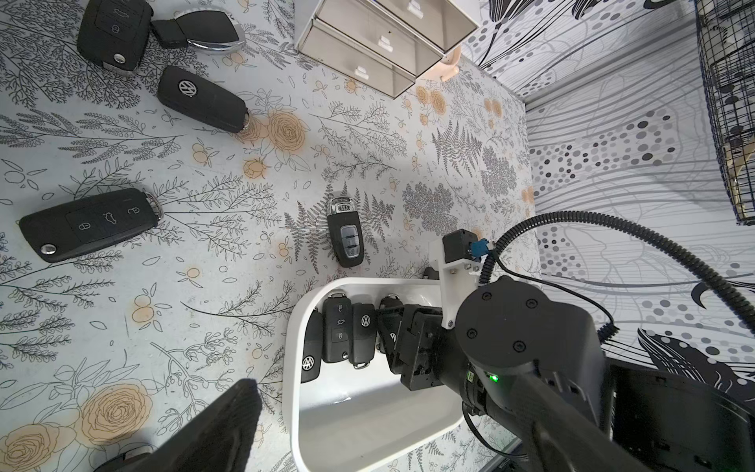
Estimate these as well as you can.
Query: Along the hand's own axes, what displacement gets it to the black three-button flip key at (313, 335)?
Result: Left: 7.0 centimeters; down: 11.7 centimeters; forward: 13.7 centimeters.
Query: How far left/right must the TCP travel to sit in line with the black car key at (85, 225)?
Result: Left: 20.4 centimeters.
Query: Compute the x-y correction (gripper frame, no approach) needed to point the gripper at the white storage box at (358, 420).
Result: Left: 2.8 centimeters; down: 22.5 centimeters.
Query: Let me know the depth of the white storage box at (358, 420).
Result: 30.5 centimeters.
